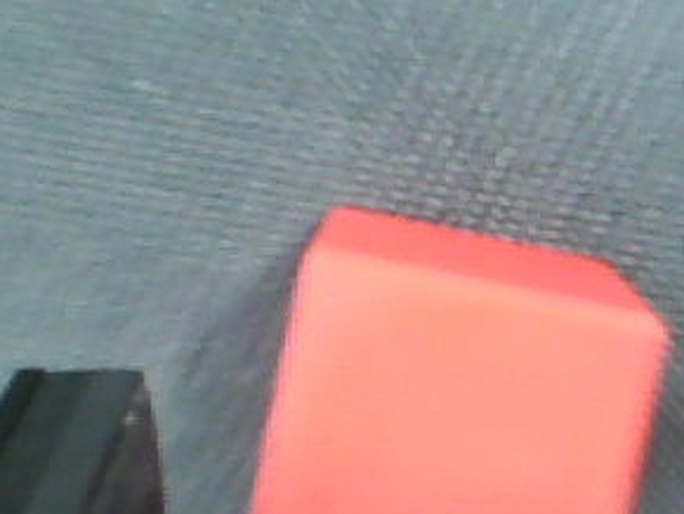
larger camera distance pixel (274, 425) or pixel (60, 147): Pixel (60, 147)
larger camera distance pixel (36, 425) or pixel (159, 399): Pixel (159, 399)
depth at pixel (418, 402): 136 millimeters
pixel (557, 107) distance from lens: 166 millimeters
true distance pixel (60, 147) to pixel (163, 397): 39 millimeters
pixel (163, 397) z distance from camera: 173 millimeters
